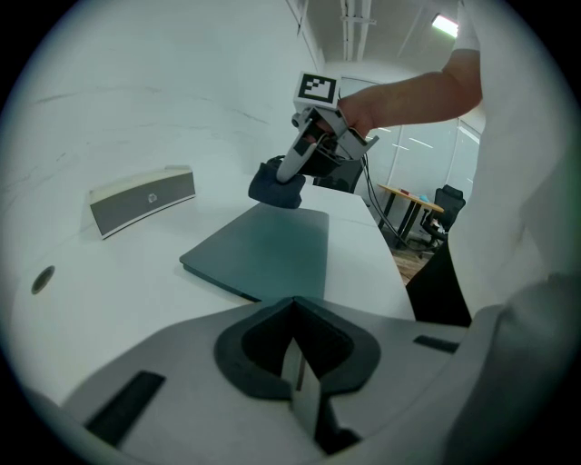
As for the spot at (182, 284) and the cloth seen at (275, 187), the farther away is the cloth seen at (275, 187).
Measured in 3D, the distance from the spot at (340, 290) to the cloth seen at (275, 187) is 7 inches.
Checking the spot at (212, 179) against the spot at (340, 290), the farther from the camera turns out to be the spot at (212, 179).
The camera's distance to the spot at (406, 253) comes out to 62 inches.
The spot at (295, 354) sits 3 inches from the camera.
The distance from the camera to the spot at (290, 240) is 7 inches.
